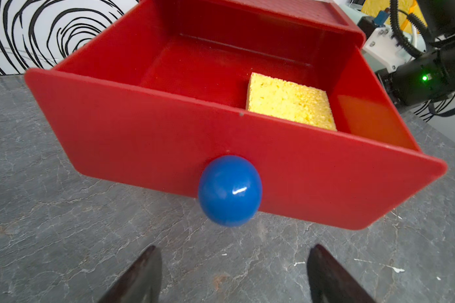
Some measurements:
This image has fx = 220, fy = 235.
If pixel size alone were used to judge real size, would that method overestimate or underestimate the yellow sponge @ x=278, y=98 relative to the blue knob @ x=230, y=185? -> Underestimate
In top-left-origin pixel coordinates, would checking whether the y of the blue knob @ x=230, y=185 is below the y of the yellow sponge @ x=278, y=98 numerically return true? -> No
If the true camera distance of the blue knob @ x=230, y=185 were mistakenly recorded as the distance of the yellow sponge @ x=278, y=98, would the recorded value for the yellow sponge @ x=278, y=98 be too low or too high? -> Too low
